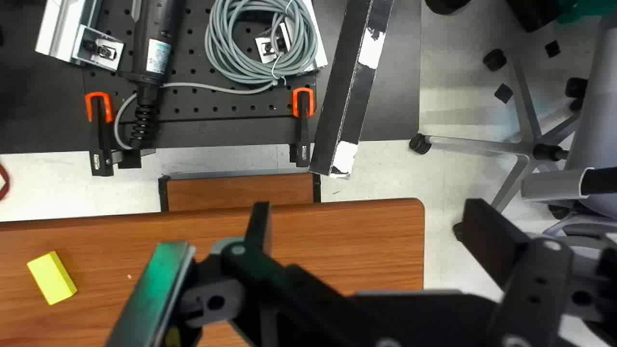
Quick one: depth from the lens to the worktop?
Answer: 49.7 cm.
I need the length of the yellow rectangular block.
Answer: 6.1 cm.
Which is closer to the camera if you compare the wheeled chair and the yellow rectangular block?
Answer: The yellow rectangular block.
